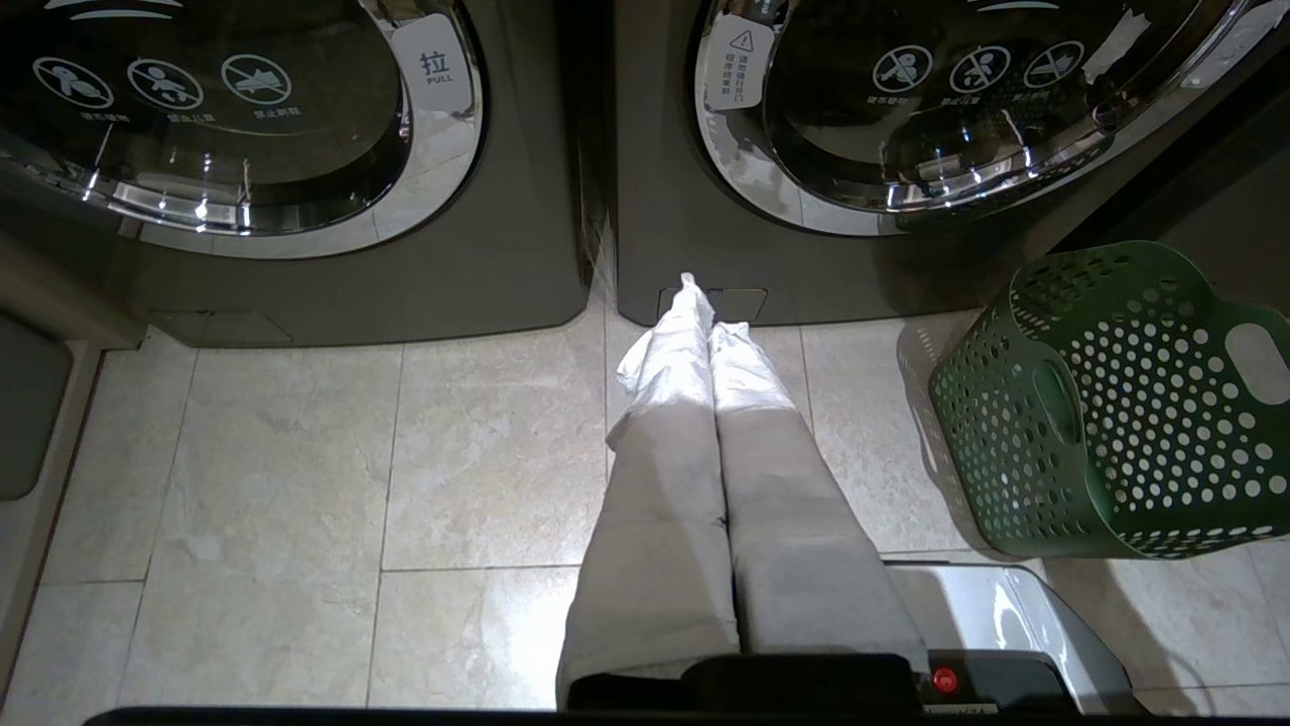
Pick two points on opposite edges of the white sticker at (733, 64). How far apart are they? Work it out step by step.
Physical span ≈ 5.3 cm
Opposite edges: (707, 59), (764, 71)
Span in pixels = √((764 - 707)² + (71 - 59)²) = 58 px
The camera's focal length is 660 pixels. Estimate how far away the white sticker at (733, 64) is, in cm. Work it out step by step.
Depth = focal length · physical span / span in pixels = 660 · 5.3 / 58 = 60.3 cm
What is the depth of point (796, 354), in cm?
113.4
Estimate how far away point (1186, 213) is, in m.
0.882
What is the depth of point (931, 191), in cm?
79.2
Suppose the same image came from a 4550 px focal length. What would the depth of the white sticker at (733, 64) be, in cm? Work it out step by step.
Depth = focal length · physical span / span in pixels = 4550 · 5.3 / 58 = 415.8 cm
